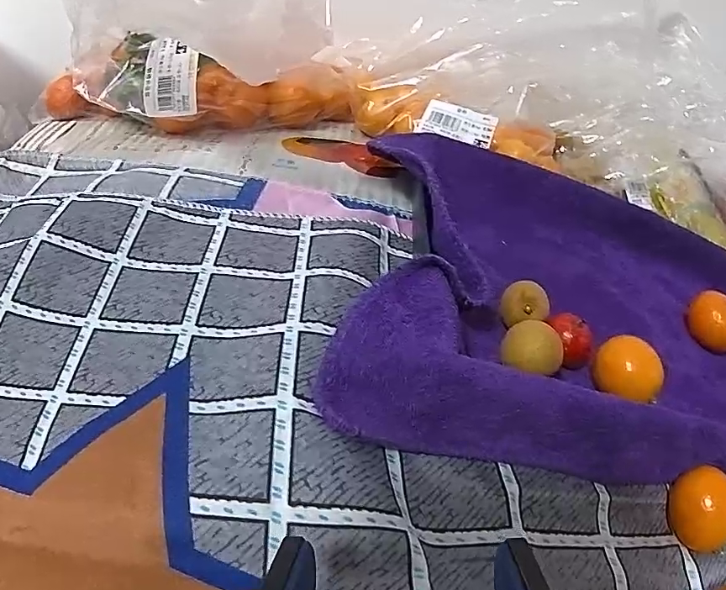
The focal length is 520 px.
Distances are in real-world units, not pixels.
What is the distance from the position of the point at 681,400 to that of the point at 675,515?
0.084 metres

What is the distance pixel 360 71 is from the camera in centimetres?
39.1

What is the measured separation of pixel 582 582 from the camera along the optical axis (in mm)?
146

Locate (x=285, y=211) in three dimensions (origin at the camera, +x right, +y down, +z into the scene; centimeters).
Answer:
(-4.2, -4.7, 27.9)

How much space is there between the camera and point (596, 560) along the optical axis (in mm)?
155

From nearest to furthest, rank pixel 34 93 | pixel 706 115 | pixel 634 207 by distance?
pixel 634 207
pixel 706 115
pixel 34 93

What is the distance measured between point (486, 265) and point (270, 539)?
0.190 meters

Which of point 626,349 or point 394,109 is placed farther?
point 394,109

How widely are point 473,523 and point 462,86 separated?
332 mm

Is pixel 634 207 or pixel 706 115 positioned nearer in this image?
pixel 634 207

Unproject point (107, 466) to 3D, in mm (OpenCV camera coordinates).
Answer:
(-81, 49, 141)

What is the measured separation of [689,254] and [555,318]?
205 mm

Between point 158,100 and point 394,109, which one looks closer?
point 158,100

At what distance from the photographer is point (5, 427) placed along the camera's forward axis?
0.470 feet

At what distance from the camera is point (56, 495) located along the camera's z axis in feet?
0.427

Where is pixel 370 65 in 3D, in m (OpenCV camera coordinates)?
(0.003, -0.186, 0.387)

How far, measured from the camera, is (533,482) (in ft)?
0.564

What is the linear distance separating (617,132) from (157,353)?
387 mm

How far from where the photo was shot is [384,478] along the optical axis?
161 mm

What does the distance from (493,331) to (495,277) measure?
0.046 m

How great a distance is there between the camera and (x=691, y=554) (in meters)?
0.163

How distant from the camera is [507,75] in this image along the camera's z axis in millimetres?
378

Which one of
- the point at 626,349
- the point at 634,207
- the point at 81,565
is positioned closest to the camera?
the point at 81,565
